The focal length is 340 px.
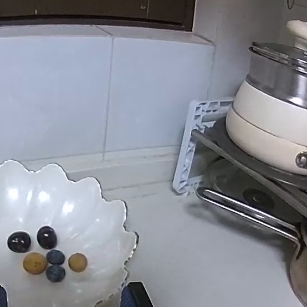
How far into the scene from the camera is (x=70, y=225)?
42.8 centimetres

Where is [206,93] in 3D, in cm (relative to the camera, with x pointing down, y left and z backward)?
(-10.5, -9.7, -59.6)

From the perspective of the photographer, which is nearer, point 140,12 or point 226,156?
point 226,156

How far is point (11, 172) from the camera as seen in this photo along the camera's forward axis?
0.447 metres

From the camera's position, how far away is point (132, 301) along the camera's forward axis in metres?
0.103

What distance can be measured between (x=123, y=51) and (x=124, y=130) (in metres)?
0.129

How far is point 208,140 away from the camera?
49.3 centimetres

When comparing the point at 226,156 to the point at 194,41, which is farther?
the point at 194,41

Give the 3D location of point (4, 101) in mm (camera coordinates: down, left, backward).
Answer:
(-74, 195, -424)

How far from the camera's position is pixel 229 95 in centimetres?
62.5

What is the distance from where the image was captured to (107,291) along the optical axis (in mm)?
308

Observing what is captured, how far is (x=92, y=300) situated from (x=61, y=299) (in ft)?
0.148

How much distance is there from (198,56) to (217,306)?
37.9cm

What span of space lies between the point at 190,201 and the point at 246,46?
298 millimetres

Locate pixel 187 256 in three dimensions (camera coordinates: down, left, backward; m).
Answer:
(0.138, -0.050, -0.454)

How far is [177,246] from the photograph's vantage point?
47.0cm

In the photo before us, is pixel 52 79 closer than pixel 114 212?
No

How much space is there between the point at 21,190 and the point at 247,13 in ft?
1.572

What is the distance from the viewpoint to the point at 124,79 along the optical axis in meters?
0.503

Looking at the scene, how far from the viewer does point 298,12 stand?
1.553 feet

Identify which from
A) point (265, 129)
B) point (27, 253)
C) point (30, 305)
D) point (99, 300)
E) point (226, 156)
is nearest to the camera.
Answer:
point (99, 300)

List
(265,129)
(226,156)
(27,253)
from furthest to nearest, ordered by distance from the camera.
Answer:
1. (226,156)
2. (265,129)
3. (27,253)

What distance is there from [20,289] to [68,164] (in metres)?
0.225
